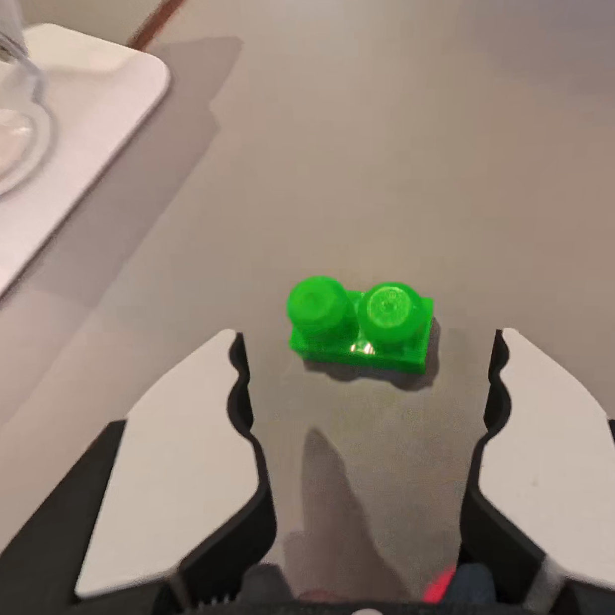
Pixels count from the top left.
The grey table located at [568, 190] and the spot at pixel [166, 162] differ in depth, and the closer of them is the grey table located at [568, 190].
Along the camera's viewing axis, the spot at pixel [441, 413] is 6.7 in out.
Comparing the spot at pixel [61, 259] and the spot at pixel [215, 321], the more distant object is the spot at pixel [61, 259].
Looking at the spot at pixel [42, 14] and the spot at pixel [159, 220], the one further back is the spot at pixel [42, 14].
